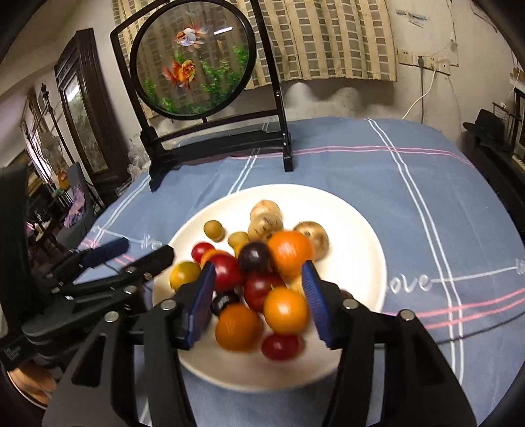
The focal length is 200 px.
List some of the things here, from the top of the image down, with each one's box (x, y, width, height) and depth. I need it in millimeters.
- white plate: [153, 184, 234, 208], 194 mm
- brown potato: [250, 200, 32, 21], 259 mm
- brown potato: [248, 213, 35, 30], 218 mm
- brown potato: [293, 221, 36, 40], 208 mm
- orange fruit: [267, 231, 48, 49], 168 mm
- red cherry tomato: [191, 242, 24, 21], 232 mm
- orange fruit: [200, 248, 32, 20], 212 mm
- red cherry tomato: [208, 254, 36, 39], 168 mm
- red cherry tomato: [244, 271, 41, 41], 170 mm
- orange fruit: [263, 287, 46, 48], 136 mm
- orange fruit: [215, 303, 48, 49], 142 mm
- red cherry tomato: [261, 334, 43, 27], 137 mm

